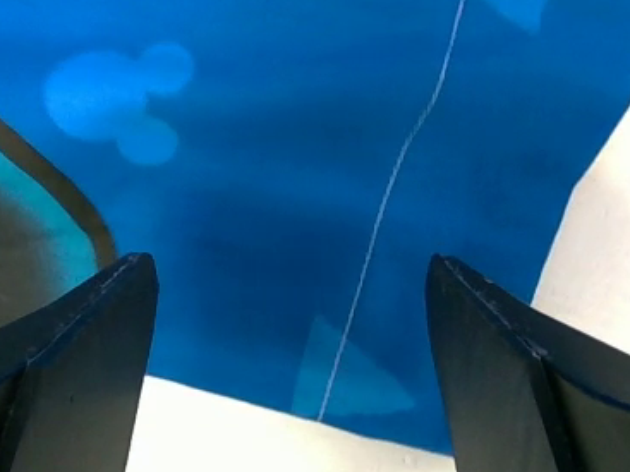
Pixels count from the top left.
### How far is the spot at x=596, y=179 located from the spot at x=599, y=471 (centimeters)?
Around 11.9 cm, point to point.

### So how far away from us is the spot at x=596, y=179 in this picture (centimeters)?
Looks like 17.1 cm.

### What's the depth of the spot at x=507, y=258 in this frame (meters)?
Roughly 0.175 m from the viewpoint.

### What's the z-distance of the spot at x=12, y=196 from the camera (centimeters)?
Estimated at 16.6 cm.

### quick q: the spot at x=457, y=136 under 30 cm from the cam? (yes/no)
yes

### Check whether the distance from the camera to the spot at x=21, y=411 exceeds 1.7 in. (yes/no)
yes

